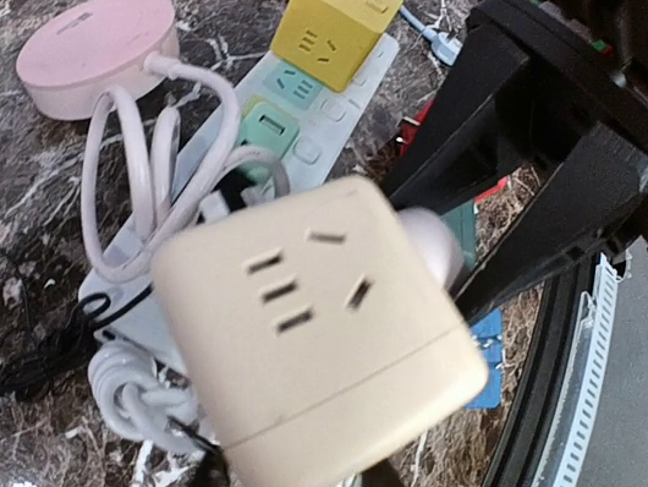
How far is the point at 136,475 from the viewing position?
181mm

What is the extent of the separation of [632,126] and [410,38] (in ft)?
1.153

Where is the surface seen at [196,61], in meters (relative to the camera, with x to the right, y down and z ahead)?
(-0.090, -0.131, 0.273)

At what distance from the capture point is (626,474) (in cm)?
33.7

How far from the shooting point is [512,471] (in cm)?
27.6

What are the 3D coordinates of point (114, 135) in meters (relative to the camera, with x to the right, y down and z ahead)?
(-0.129, -0.068, 0.232)

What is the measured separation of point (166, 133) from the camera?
135mm

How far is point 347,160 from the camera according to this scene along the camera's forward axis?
11.73 inches

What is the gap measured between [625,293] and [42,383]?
1.858 ft

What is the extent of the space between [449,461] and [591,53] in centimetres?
26.3

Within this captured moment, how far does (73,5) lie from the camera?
246 mm

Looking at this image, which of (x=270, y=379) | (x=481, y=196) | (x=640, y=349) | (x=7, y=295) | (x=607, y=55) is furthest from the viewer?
(x=640, y=349)

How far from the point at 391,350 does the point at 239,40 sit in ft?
0.965

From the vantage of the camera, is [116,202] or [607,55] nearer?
[607,55]

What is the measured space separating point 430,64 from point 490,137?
30.2 centimetres

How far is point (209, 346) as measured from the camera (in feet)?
0.219

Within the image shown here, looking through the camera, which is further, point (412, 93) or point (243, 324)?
point (412, 93)

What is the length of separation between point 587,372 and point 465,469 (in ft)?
0.594

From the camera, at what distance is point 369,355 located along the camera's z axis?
70 millimetres

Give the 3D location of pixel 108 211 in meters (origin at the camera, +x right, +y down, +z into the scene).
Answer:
(-0.123, -0.019, 0.218)

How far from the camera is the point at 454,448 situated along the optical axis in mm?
262

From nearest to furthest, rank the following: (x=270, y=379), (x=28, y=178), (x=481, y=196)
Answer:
(x=270, y=379)
(x=28, y=178)
(x=481, y=196)

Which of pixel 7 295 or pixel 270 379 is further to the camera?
pixel 7 295
